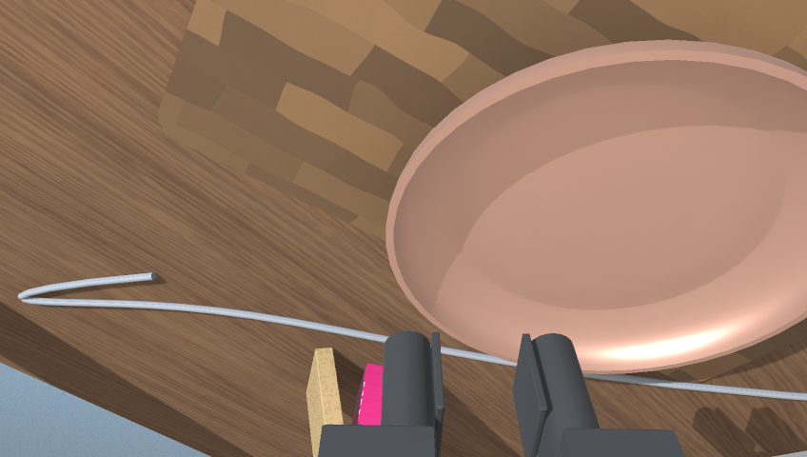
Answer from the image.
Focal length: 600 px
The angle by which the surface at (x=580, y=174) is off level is 0 degrees.
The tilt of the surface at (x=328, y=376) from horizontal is 90 degrees.
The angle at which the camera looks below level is 42 degrees.
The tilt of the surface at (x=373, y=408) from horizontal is 90 degrees.
